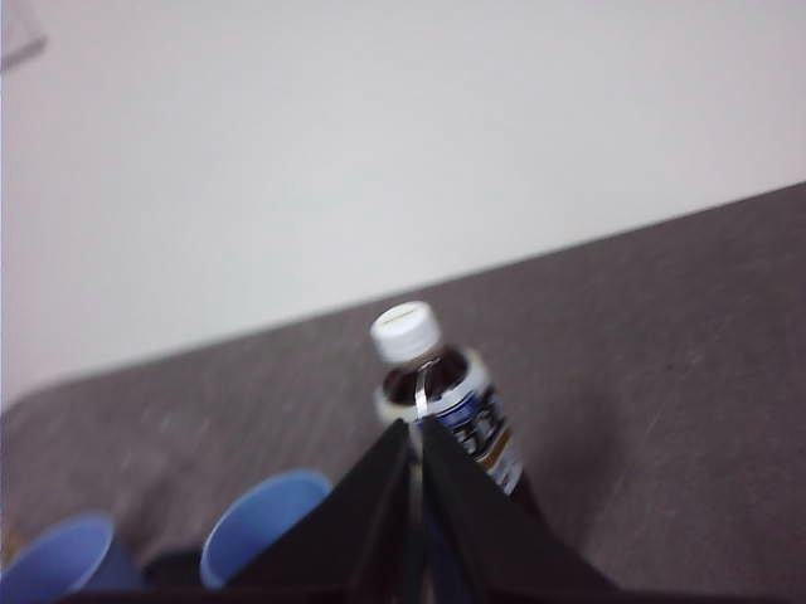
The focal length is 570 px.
Q1. The dark bottle at (443, 398) within 90 mm of the fingers' ends? Answer in JSON.
A1. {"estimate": false}

Q2. What forward distance along the gripper's axis separates the fingertips from the cups at (261, 526), in mm? Answer in JSON.
A2. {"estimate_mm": 193}

Q3. State the lateral offset of the cups at (261, 526) with respect to the gripper tips. Measure in mm. Answer in JSON. Count right as positive.
A3. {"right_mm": -101}

